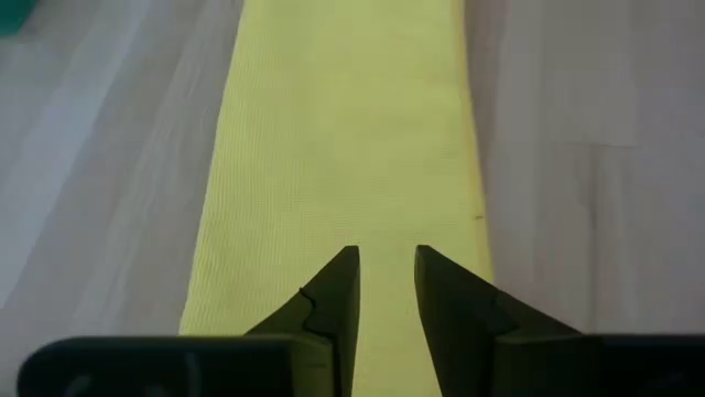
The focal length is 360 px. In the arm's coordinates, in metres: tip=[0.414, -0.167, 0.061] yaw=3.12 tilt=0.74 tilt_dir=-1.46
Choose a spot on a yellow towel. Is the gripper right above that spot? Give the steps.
Yellow towel: at (344, 169)
Spot straight below the gripper: (393, 292)
Offset right in the picture: about -0.024 m
Offset up in the picture: about 0.067 m
Picture right, in the arm's axes = (cos(yaw), sin(yaw)) = (cos(3.12), sin(3.12)) = (-1.000, 0.022)
Picture up, in the arm's axes = (-sin(yaw), cos(yaw)) = (-0.022, -1.000)
Move = offset right * picture right + offset up * picture up = -0.024 * (-1.000, 0.022) + 0.067 * (-0.022, -1.000) = (0.023, -0.068) m
Target = tip + move = (0.414, -0.167) + (0.023, -0.068) = (0.437, -0.235) m
Length of the move = sqrt(0.023^2 + (-0.068)^2) = 0.072 m
Lined up (within 0.02 m)? 0.072 >= 0.02, so no
